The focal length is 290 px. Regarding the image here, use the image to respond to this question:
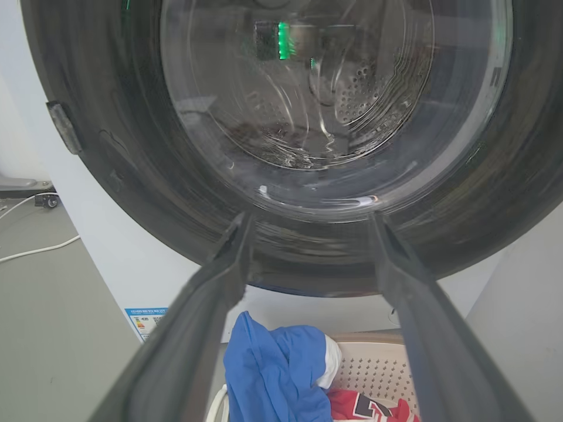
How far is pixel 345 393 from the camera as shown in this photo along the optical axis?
1.370ft

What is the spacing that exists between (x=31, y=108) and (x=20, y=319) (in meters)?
0.585

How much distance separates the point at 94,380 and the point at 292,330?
0.395 meters

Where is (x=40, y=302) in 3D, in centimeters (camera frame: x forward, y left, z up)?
(69.8, 53.9, -20.4)

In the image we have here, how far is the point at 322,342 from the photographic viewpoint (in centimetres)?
38.7

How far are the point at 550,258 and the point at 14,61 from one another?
42.91 inches

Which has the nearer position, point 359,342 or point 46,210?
point 359,342

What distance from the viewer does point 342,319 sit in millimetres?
506

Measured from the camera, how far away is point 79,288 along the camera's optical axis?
724 mm

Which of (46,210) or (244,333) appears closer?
(244,333)

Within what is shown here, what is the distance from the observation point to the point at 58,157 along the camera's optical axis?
32.6 centimetres

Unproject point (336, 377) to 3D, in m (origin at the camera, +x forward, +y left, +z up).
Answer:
(0.440, -0.084, -0.256)

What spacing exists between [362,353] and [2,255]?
3.163ft

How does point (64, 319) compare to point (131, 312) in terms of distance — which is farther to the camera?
point (64, 319)

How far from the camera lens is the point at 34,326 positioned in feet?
2.113

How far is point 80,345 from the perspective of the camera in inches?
23.68

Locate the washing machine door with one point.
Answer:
[559,146]

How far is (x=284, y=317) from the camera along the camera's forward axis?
1.621 feet
